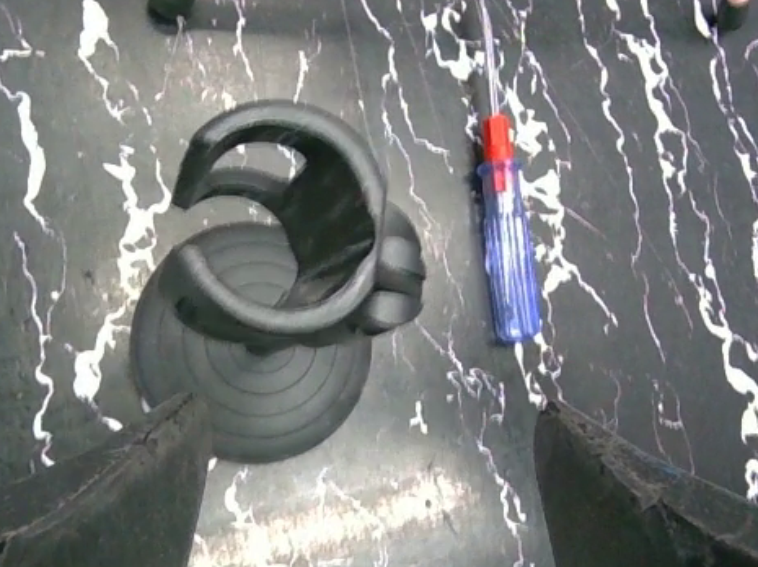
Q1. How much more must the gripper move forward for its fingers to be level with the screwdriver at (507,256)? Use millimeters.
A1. 184

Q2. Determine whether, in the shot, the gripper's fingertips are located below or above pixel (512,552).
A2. above

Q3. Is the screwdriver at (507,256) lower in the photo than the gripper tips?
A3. no

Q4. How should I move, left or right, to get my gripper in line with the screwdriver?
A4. right

